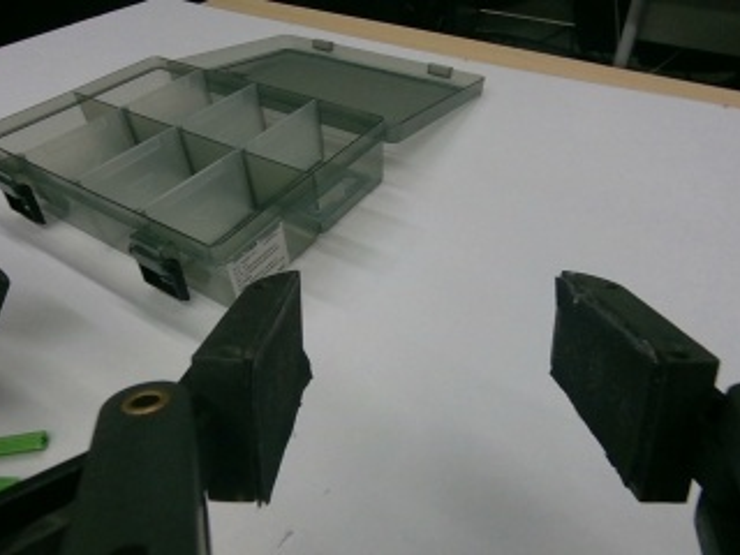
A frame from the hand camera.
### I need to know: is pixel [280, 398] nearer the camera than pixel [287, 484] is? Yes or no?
Yes

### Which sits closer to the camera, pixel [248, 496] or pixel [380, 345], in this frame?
pixel [248, 496]

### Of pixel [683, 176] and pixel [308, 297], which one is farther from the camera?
pixel [683, 176]

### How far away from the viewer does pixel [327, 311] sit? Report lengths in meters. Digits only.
0.234

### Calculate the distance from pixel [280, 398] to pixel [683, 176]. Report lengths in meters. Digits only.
0.301

